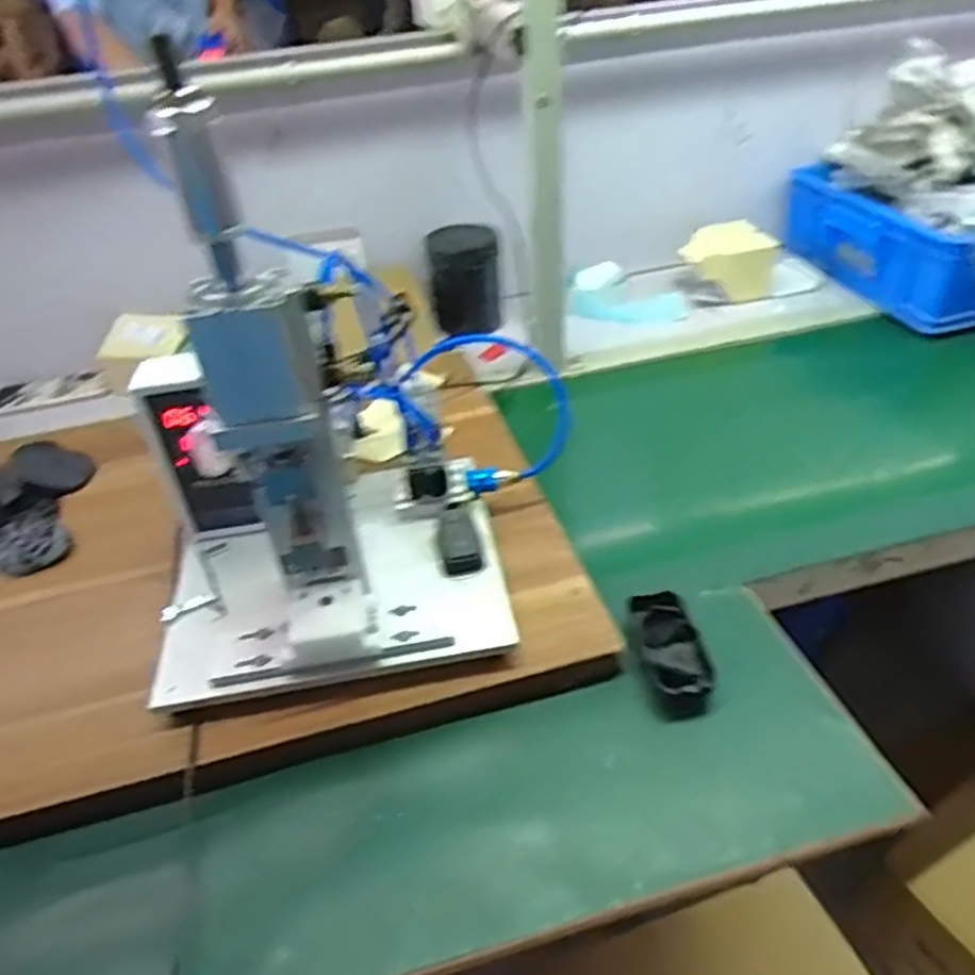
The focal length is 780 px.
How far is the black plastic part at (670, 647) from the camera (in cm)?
67.2
